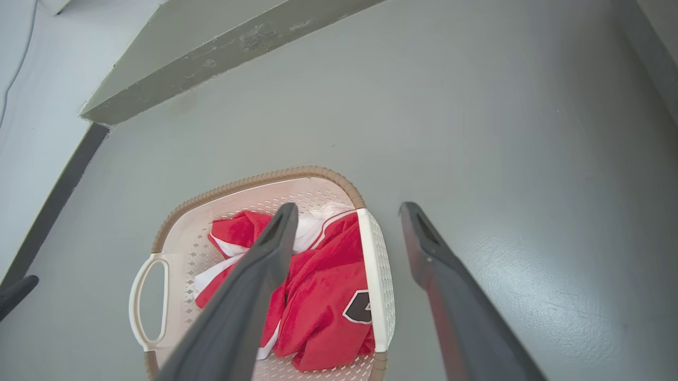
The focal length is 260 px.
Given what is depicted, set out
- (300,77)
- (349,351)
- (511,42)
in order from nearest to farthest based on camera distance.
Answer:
(349,351) → (511,42) → (300,77)

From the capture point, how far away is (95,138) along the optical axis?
71.9cm

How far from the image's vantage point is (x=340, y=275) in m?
0.303

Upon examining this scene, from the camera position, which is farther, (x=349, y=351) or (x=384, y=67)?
(x=384, y=67)

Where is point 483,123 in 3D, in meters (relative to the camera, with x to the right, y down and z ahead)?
(0.196, -0.089, 0.346)

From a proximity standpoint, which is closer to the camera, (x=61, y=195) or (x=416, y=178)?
(x=416, y=178)

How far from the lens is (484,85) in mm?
359

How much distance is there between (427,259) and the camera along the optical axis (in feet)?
0.274

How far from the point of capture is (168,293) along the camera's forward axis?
325 millimetres

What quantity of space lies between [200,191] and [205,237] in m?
0.202

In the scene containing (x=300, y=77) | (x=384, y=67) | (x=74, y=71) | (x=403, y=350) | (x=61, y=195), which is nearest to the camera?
(x=403, y=350)

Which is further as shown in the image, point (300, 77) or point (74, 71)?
point (74, 71)

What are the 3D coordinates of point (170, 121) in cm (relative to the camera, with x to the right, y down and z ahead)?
(-43.4, -17.4, 66.5)

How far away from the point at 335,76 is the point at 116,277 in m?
0.667

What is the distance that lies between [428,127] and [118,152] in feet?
2.796

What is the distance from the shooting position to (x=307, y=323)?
0.306 metres

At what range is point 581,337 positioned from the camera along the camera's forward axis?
0.820 feet

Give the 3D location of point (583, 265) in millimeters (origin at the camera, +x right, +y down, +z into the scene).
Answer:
(260, 81, 264)

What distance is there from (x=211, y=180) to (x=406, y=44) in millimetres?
451

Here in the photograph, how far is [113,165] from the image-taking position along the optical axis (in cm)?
73.3

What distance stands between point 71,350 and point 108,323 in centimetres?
16.2

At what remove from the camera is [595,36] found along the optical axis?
0.316m

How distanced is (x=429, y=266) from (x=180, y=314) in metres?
0.365
